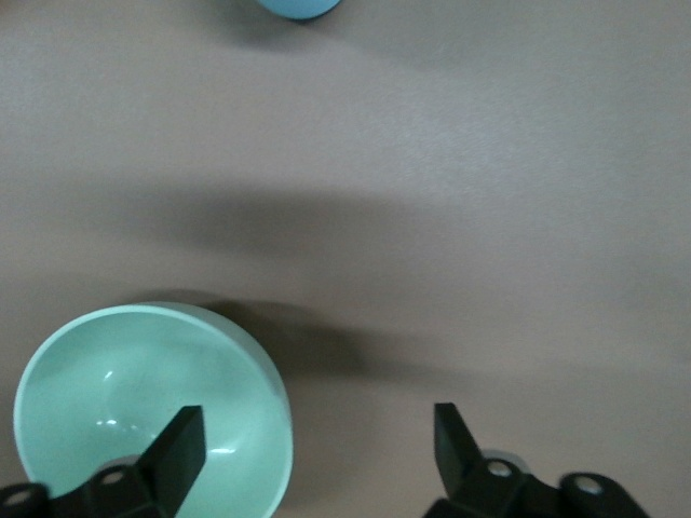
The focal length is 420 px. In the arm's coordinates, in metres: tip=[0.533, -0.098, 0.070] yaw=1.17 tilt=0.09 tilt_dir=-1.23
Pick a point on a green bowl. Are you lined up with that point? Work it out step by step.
Green bowl: pixel (106, 382)
Going straight down, the gripper lands at: (336, 341)
Offset right in the image ≈ -0.131 m
Offset up in the image ≈ -0.021 m
Image right, in the arm's axes = (cos(yaw), sin(yaw)) = (cos(1.17), sin(1.17)) = (0.390, 0.921)
Image up, in the arm's axes = (-sin(yaw), cos(yaw)) = (-0.921, 0.390)
Move = offset right * image right + offset up * image up = -0.131 * (0.390, 0.921) + (-0.021) * (-0.921, 0.390) = (-0.032, -0.129) m
Target = tip + move = (0.533, -0.098) + (-0.032, -0.129) = (0.501, -0.227) m
Distance to move = sqrt((-0.032)^2 + (-0.129)^2) = 0.133 m
Lined up (within 0.02 m)? 0.133 >= 0.02, so no
